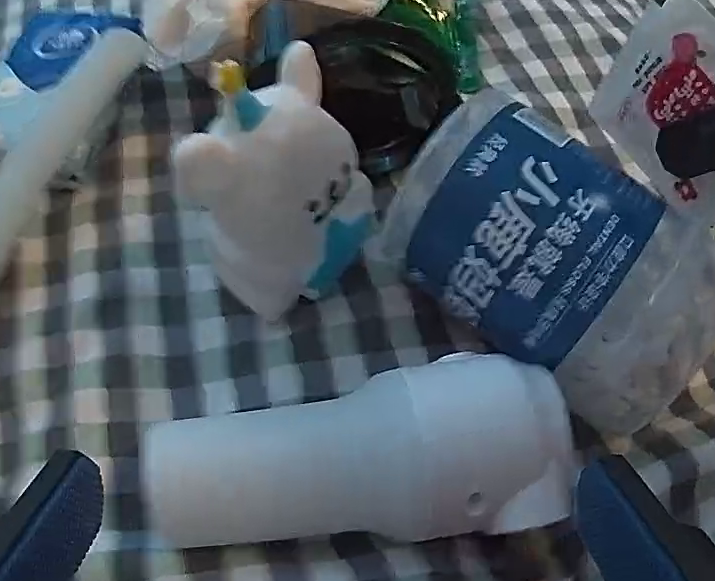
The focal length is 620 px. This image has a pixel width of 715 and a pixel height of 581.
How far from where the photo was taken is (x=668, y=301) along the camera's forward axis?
12.9cm

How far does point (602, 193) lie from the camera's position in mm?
132

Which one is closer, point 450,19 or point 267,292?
point 267,292

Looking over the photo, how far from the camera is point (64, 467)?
92 millimetres

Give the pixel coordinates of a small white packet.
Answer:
(673, 93)

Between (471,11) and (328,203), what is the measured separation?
13.7cm

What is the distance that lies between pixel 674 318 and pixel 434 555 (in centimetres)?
7.9

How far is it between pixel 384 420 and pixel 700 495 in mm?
95

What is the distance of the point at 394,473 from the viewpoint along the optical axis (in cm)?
12.8

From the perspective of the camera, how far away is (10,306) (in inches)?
6.67

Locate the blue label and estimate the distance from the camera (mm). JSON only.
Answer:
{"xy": [553, 243], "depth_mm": 134}

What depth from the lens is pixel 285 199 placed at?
0.479ft

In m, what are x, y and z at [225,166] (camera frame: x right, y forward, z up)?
(-0.031, 0.139, 0.029)

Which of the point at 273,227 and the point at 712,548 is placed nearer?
the point at 712,548

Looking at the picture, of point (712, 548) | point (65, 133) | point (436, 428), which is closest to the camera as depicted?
point (712, 548)

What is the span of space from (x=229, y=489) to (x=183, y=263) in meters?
0.079

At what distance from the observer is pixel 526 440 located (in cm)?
12.8

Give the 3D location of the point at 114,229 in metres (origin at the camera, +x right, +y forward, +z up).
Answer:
(-0.077, 0.185, 0.019)

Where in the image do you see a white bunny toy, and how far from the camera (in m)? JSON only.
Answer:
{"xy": [283, 193], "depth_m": 0.145}

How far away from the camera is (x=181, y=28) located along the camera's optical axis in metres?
0.196

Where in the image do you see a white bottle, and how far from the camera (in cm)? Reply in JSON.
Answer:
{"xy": [363, 453], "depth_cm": 13.1}
